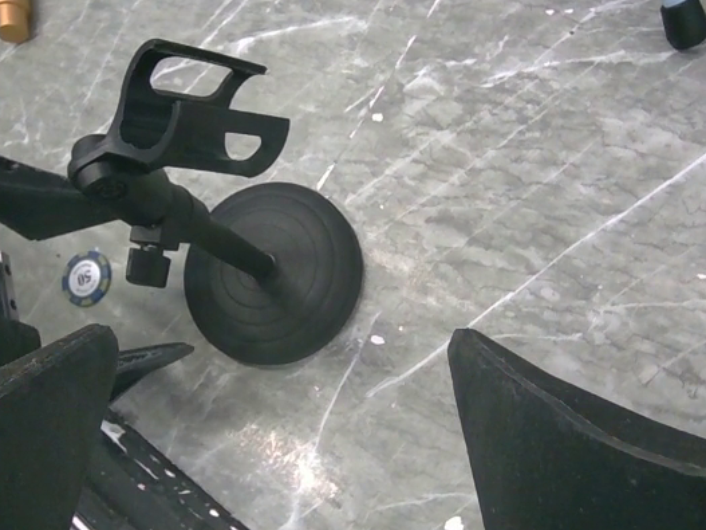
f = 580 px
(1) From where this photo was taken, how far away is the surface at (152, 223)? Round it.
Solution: 22 cm
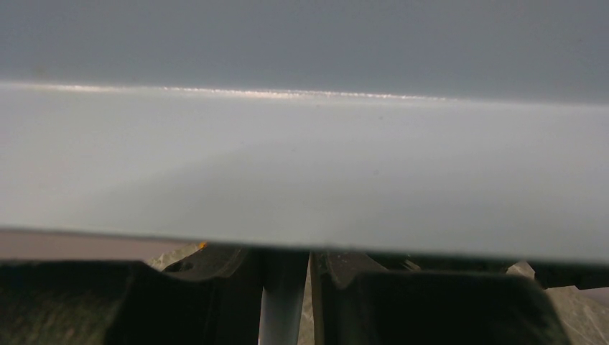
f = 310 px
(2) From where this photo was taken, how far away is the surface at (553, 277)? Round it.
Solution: 24 cm
